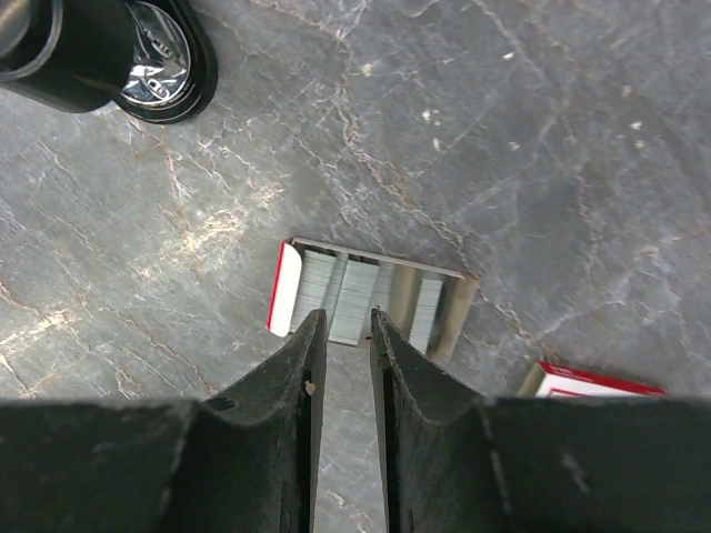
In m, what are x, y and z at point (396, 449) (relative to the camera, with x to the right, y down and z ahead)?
(0.007, 0.032, 0.075)

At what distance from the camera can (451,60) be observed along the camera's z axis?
0.145m

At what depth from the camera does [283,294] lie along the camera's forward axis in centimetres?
16.3

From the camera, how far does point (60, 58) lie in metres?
0.078

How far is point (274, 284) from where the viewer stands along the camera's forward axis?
16.3 centimetres

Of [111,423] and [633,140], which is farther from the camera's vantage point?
[633,140]

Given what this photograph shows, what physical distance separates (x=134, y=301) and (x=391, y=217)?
0.356ft

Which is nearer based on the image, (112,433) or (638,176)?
(112,433)

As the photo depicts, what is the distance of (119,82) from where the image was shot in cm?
8.9

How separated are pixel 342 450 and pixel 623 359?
13.8 cm

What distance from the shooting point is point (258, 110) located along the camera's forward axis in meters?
0.149

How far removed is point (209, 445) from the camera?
0.039 metres

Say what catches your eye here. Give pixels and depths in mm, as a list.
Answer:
- white-and-red staple box [594, 384]: 189 mm
- staples [358, 295]: 168 mm
- small grey tray [444, 317]: 176 mm

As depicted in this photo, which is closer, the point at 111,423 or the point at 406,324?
the point at 111,423

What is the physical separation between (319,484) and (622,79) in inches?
8.66

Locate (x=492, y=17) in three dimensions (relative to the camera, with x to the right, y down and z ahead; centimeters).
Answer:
(4.6, -8.2, 14.1)

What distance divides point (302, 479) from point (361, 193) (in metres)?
0.106

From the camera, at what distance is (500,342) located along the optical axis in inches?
7.51
